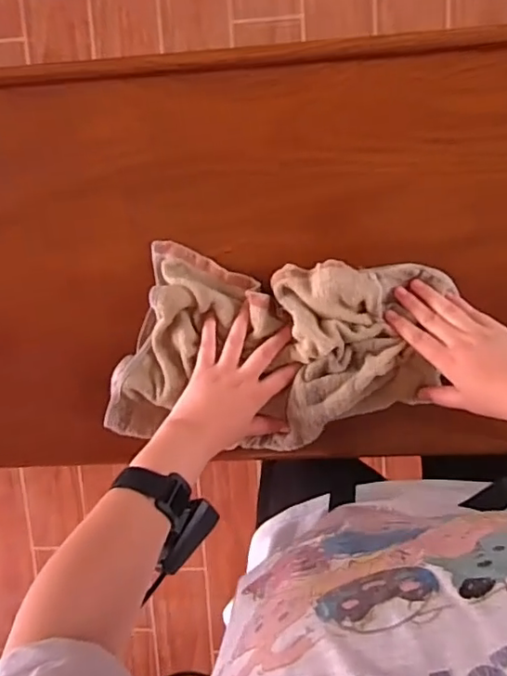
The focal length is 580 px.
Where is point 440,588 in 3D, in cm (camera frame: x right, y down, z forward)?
(8.7, 11.7, 26.6)

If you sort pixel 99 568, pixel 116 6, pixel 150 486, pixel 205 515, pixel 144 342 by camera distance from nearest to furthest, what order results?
pixel 99 568, pixel 150 486, pixel 205 515, pixel 144 342, pixel 116 6

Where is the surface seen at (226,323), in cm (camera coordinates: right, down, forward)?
(-2.7, -1.4, 57.3)

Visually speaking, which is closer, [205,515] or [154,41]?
[205,515]

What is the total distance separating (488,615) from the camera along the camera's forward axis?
0.782 ft

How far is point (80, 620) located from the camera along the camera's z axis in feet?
1.326

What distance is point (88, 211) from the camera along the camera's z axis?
24.29 inches

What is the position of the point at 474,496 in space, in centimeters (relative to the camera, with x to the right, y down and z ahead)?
(19.4, 13.9, 50.1)

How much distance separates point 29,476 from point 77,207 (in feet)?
3.461

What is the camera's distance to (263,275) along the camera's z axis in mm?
570

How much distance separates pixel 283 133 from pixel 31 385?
36.7 cm

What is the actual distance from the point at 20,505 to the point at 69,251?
106.0cm

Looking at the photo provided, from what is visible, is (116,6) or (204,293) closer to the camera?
(204,293)

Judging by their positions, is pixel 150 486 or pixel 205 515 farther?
pixel 205 515

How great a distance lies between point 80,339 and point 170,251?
0.148 meters

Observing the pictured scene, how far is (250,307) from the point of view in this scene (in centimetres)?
56.5

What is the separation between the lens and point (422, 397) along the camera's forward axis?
57.0cm

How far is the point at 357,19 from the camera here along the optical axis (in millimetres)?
1192

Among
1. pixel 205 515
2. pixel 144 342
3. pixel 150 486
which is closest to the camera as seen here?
pixel 150 486

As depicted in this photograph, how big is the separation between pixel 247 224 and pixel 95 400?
0.829 feet

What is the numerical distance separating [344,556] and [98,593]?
0.194m

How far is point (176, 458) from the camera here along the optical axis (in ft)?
1.682

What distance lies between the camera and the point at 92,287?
634 millimetres
